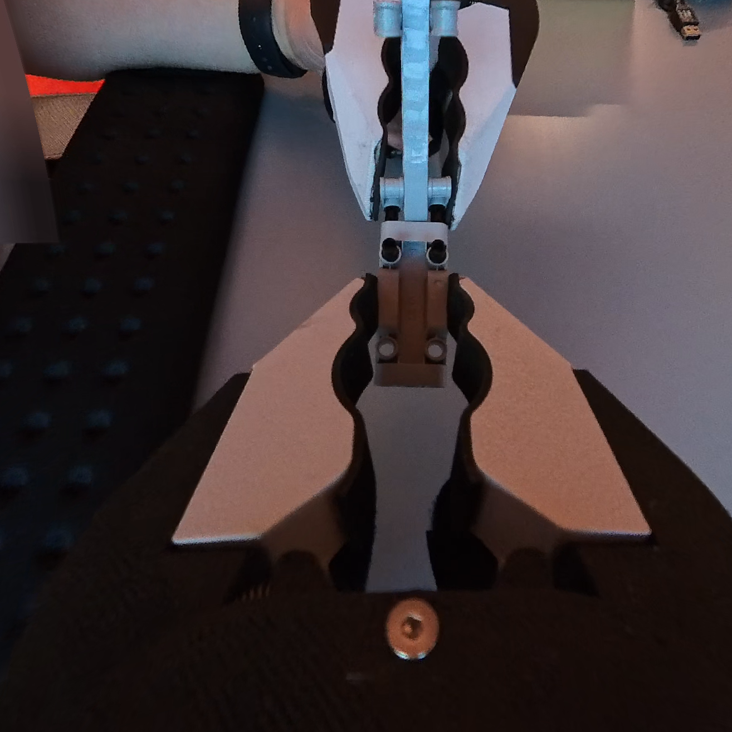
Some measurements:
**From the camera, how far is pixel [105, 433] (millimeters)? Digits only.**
195

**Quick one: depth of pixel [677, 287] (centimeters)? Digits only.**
22.3

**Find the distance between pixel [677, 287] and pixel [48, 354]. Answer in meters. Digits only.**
0.307

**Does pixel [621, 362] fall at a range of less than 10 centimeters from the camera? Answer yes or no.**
no

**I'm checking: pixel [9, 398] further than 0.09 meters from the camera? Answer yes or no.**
yes

